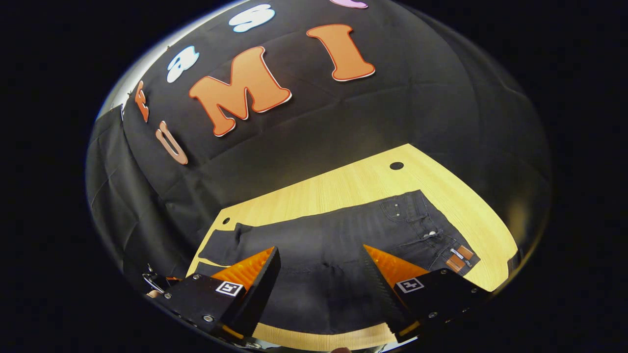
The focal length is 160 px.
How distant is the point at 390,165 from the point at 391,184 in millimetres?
120

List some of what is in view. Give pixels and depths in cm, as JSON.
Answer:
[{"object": "black cloth wall", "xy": [314, 137], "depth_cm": 56.7}]

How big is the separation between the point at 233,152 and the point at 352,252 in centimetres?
59.2

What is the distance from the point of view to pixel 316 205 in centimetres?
52.7

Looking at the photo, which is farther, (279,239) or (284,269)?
(279,239)

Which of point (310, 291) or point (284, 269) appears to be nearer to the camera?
point (310, 291)

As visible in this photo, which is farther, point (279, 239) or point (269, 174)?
point (269, 174)

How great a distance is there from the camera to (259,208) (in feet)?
2.170

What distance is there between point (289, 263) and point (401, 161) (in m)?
0.560

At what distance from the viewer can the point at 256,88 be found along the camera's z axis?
15.89 inches

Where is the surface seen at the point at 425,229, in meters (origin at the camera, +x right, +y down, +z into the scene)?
(0.242, 0.121, 0.265)

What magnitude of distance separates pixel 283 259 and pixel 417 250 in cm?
32.0

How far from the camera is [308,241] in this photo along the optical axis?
0.390 m

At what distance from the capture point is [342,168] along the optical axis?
2.217 ft

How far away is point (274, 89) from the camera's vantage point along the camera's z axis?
0.418m

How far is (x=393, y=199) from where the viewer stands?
402 millimetres

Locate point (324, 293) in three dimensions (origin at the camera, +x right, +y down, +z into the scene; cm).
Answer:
(1.8, 25.3, 23.1)

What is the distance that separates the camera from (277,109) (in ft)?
1.552
